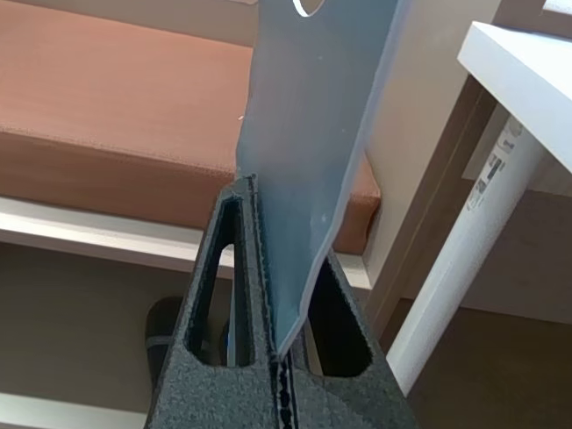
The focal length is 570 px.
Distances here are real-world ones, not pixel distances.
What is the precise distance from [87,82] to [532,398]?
1005 mm

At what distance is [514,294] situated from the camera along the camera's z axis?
1364mm

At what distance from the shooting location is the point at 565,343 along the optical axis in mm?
1311

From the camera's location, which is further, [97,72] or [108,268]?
[108,268]

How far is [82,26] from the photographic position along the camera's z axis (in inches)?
32.91

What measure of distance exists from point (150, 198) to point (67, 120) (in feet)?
0.41

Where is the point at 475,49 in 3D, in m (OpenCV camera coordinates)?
(0.148, -0.131, 0.473)

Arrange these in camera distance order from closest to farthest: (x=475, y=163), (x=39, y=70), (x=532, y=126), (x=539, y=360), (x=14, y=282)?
(x=532, y=126) → (x=475, y=163) → (x=39, y=70) → (x=14, y=282) → (x=539, y=360)

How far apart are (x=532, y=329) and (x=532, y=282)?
10.8cm

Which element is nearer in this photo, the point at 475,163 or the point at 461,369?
the point at 475,163

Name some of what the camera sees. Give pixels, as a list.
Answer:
- sign [320, 68]

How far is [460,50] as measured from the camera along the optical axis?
0.53 m

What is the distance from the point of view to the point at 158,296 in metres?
1.00

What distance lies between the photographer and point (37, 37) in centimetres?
75.8

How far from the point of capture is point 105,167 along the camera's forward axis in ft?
1.92

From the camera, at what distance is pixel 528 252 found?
129.5cm

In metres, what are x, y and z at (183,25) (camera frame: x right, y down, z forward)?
(-0.171, -0.315, 0.929)

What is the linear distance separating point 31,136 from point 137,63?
0.833 ft
